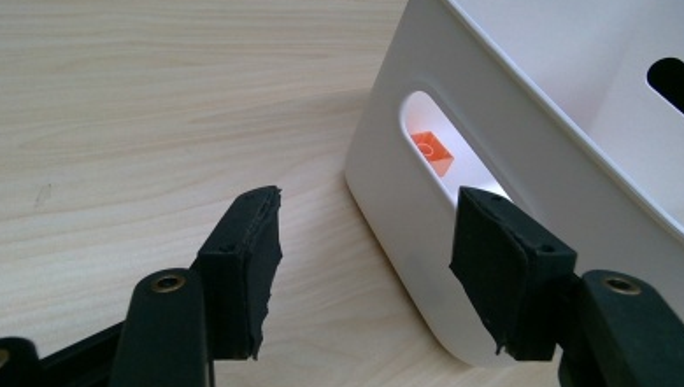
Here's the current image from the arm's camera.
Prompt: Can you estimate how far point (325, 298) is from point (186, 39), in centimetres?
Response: approx. 24.5 cm

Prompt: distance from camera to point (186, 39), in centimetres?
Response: approx. 31.6 cm

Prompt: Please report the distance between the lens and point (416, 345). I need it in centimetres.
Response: approx. 21.9 cm

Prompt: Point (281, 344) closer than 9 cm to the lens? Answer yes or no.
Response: no

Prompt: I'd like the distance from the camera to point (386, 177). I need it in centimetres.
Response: approx. 21.3 cm

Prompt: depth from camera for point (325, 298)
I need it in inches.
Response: approx. 8.6 in

